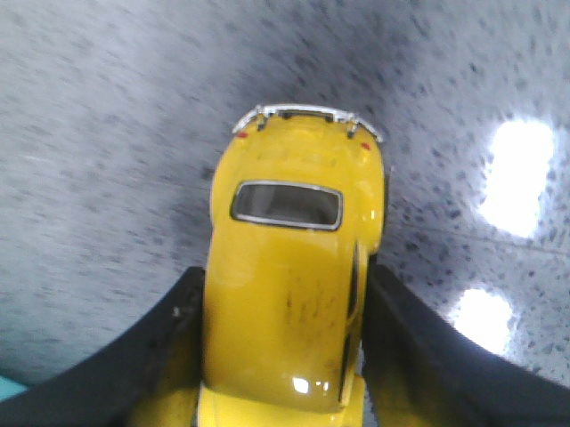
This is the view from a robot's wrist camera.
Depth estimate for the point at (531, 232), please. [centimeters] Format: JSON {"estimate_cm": 12.4}
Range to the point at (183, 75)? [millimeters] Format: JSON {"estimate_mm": 143}
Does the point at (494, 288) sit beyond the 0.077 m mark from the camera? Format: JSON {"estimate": true}
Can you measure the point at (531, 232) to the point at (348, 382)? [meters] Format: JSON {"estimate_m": 0.073}
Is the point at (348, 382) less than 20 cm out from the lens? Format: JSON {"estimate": true}
